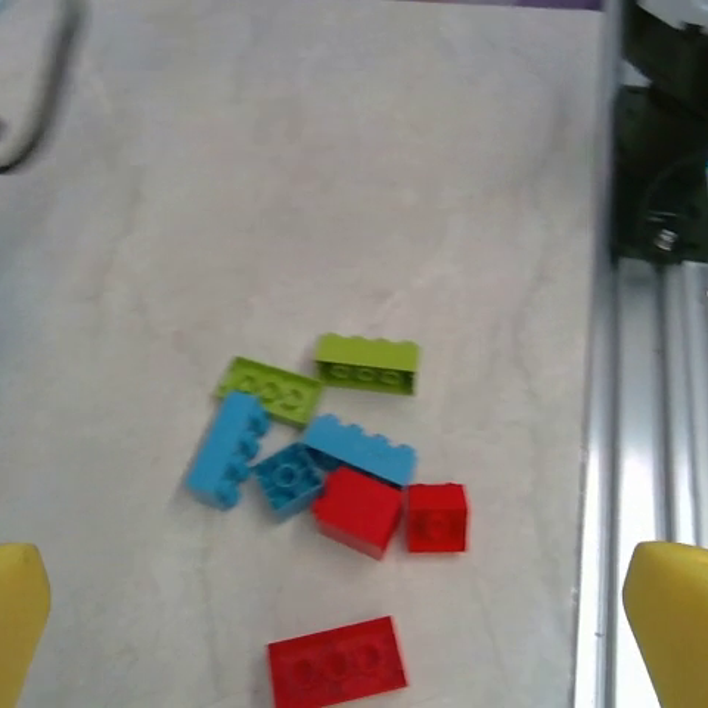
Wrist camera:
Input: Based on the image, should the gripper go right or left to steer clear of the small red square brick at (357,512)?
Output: left
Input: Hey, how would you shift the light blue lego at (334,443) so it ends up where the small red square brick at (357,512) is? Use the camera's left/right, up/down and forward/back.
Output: right by 1.2 cm / down by 3.3 cm / back by 2.3 cm
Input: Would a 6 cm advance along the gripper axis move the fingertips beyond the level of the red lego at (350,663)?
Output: no
